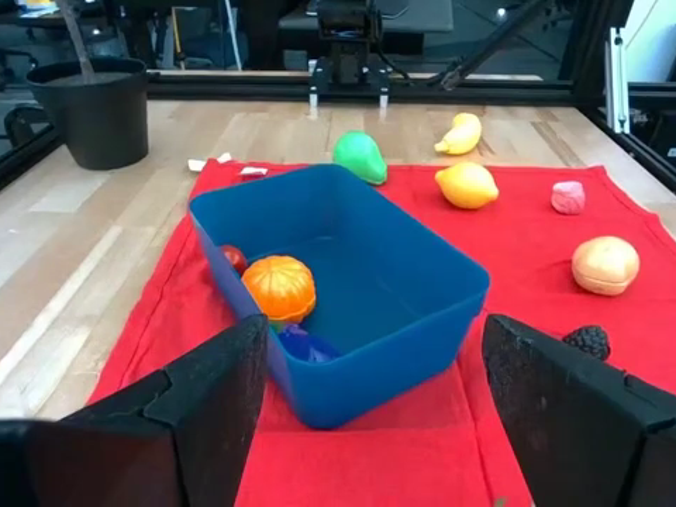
[request] Identify whichever of point (269, 162) and point (206, 357) lies farther from the camera.
A: point (206, 357)
B: point (269, 162)
[reply] B
[request] does point (127, 399) sit further than 20 centimeters away from the lens
A: Yes
B: No
[reply] B
[request] Please report the distance between the lens and point (416, 340).
A: 33.3 centimeters
B: 22.5 centimeters
C: 49.3 centimeters
D: 15.2 centimeters
[reply] B
